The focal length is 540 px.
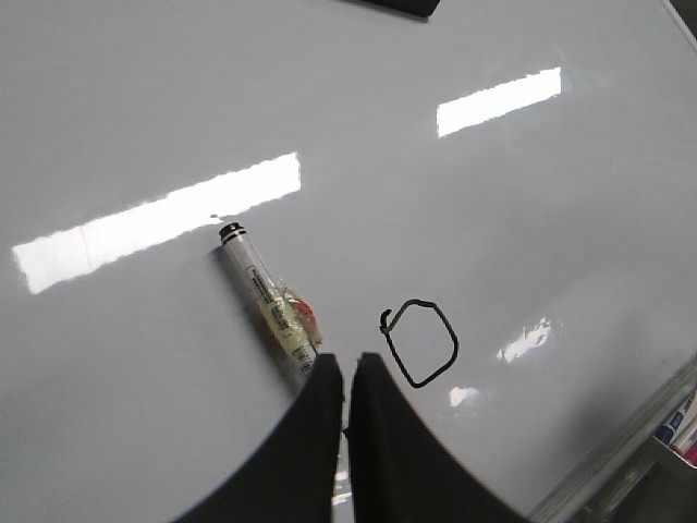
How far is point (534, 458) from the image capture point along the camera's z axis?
0.361 metres

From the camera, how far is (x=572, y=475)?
373 millimetres

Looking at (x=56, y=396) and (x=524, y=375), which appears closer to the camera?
(x=56, y=396)

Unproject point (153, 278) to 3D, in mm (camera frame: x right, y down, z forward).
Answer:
(-108, 21, 296)

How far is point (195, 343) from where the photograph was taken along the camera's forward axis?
293mm

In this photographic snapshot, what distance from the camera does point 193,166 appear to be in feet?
1.087

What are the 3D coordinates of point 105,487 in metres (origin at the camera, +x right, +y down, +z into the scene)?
(-0.113, 0.115, 0.252)

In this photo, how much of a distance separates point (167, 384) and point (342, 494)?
113mm

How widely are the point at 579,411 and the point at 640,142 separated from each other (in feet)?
1.039

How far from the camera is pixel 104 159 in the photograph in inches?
12.11

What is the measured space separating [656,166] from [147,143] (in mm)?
502

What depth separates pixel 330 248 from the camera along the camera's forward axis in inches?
13.90

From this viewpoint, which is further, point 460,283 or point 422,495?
point 460,283

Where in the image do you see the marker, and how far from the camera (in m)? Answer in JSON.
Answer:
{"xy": [267, 302], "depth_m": 0.300}

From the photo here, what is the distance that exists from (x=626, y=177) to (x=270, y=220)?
1.243ft

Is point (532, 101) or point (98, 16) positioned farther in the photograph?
point (532, 101)

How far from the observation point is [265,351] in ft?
1.012

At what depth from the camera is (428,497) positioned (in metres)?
0.066
